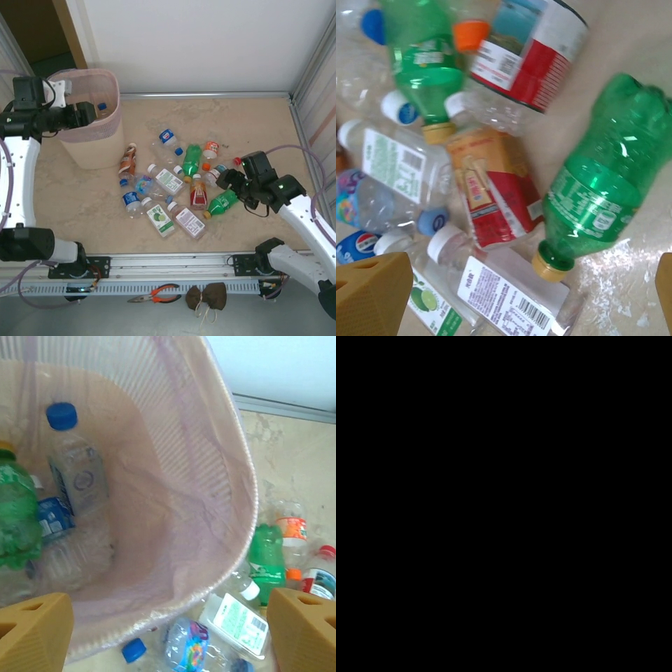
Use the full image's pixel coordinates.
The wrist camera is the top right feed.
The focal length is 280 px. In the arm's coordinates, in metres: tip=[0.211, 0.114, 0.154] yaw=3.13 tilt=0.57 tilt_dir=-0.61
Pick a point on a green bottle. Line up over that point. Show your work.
Green bottle: pixel (610, 175)
Where the gripper would land: (600, 202)
Offset right in the image ≈ 0.005 m
Offset up in the image ≈ 0.017 m
Image right, in the arm's axes = (cos(yaw), sin(yaw)) = (cos(3.13), sin(3.13)) = (-1.000, 0.012)
Image up, in the arm's axes = (-sin(yaw), cos(yaw)) = (-0.012, -1.000)
Move = offset right * image right + offset up * image up = 0.005 * (-1.000, 0.012) + 0.017 * (-0.012, -1.000) = (-0.005, -0.017) m
Target = tip + move = (0.211, 0.114) + (-0.005, -0.017) = (0.206, 0.097) m
Distance to move = sqrt((-0.005)^2 + (-0.017)^2) = 0.018 m
Lined up already (within 0.02 m)? 0.018 < 0.02, so yes
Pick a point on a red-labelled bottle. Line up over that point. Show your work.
Red-labelled bottle: pixel (495, 185)
Where the gripper would land: (600, 202)
Offset right in the image ≈ -0.082 m
Offset up in the image ≈ 0.000 m
Image right, in the arm's axes = (cos(yaw), sin(yaw)) = (cos(3.13), sin(3.13)) = (-1.000, 0.012)
Image up, in the arm's axes = (-sin(yaw), cos(yaw)) = (-0.012, -1.000)
Move = offset right * image right + offset up * image up = -0.082 * (-1.000, 0.012) + 0.000 * (-0.012, -1.000) = (0.082, -0.001) m
Target = tip + move = (0.211, 0.114) + (0.082, -0.001) = (0.293, 0.113) m
Distance to move = sqrt(0.082^2 + (-0.001)^2) = 0.082 m
Lined up already (within 0.02 m)? 0.082 >= 0.02, so no
